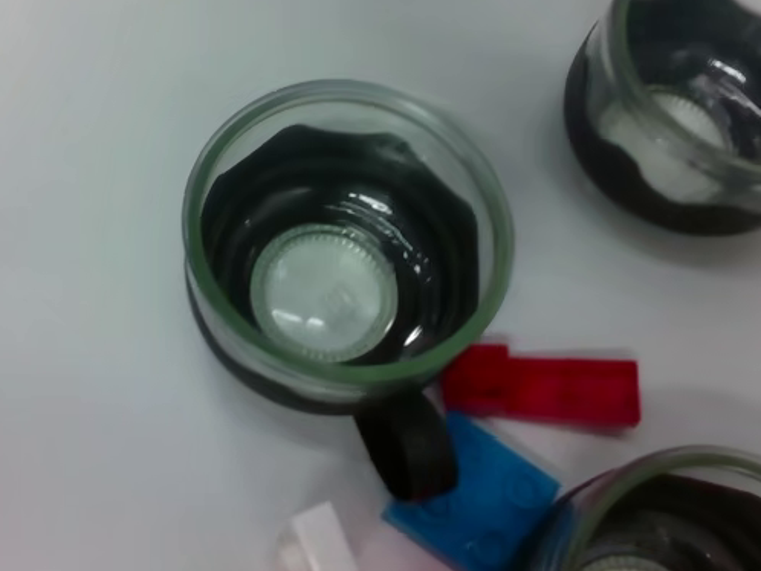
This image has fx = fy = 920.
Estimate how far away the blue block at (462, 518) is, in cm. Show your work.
True size ≈ 3.1 cm
Opposite edges: (438, 556), (508, 450)
Size in pixels = √((508 - 438)² + (556 - 450)²) = 127 px
Depth = focal length · true size / size in pixels = 920 · 3.1 / 127 = 22.5 cm
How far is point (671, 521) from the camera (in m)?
0.21
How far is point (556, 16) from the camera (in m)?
0.30
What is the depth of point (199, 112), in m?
0.28
